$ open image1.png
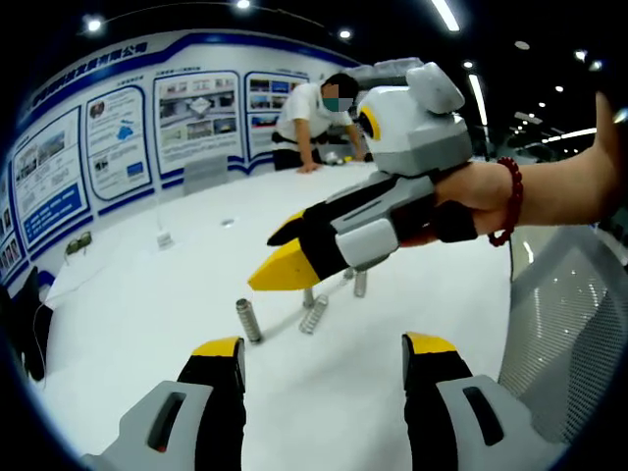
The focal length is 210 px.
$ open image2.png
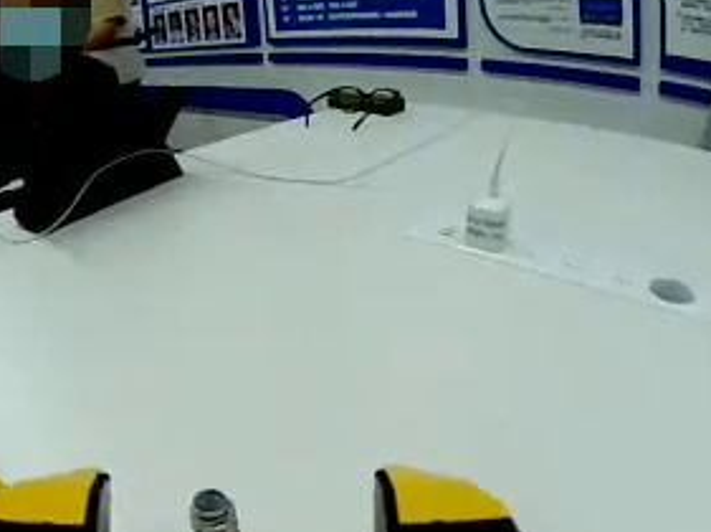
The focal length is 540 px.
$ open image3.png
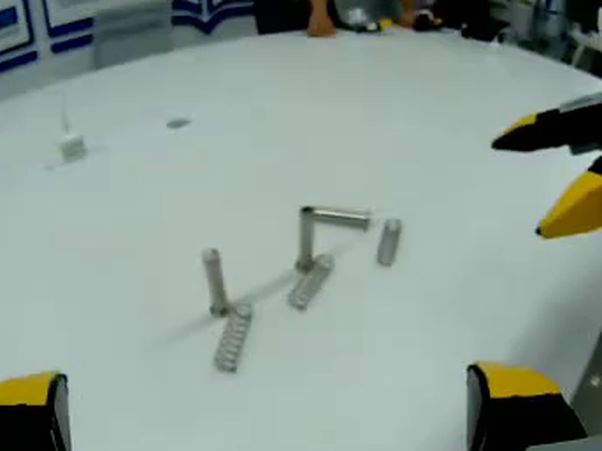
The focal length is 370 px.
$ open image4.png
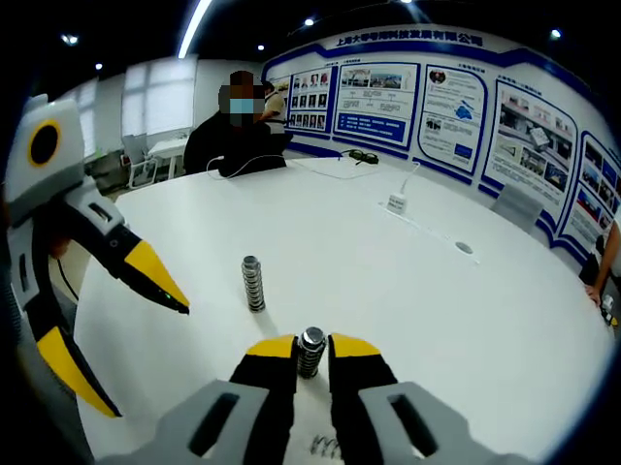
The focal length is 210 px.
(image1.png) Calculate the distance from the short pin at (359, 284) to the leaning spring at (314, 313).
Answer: 7.5 cm
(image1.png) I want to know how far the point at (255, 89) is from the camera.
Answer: 185.2 cm
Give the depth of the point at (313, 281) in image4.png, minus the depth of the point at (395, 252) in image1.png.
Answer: -12.2 cm
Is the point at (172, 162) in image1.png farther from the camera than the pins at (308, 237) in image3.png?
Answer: Yes
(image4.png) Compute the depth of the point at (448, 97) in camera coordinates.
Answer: 129.3 cm
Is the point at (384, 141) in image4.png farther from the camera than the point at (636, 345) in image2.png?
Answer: Yes
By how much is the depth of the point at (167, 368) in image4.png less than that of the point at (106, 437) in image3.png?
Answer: 7.5 cm
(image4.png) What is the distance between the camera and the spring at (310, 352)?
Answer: 10.2 cm
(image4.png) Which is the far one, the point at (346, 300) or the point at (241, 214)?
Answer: The point at (241, 214)
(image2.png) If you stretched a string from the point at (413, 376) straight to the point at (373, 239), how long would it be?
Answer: 19.5 cm
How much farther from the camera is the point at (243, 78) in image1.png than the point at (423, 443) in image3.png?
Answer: 149.7 cm
